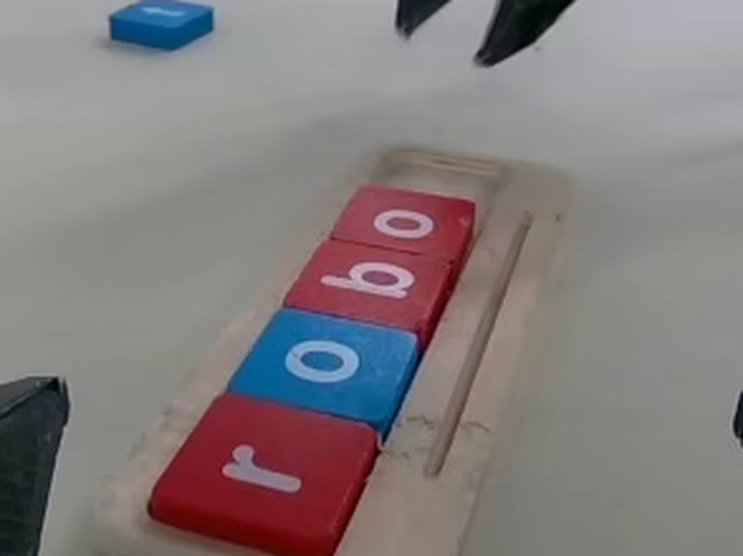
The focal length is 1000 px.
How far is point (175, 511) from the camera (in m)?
0.160
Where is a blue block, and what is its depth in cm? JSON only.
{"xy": [329, 365], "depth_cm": 19.1}
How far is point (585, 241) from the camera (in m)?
0.262
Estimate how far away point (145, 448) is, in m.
0.178
